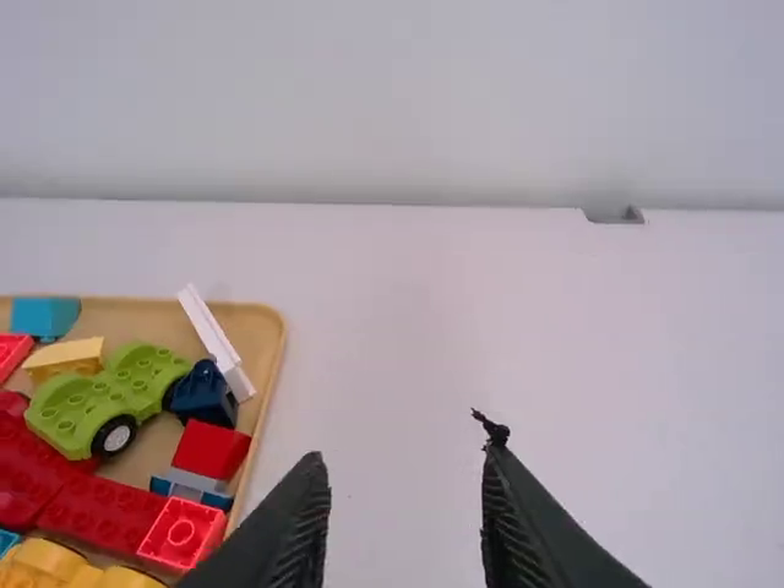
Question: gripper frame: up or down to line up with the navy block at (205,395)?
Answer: down

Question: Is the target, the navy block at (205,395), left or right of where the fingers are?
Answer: left

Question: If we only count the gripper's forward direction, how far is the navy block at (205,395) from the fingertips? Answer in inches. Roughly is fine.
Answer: 7

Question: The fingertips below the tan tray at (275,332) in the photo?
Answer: yes

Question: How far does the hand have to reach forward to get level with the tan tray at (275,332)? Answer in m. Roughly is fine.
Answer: 0.27

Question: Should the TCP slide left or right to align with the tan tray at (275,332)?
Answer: left

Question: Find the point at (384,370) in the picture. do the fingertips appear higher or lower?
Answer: lower

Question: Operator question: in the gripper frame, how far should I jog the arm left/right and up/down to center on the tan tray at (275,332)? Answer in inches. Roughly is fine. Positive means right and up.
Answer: -4, -5

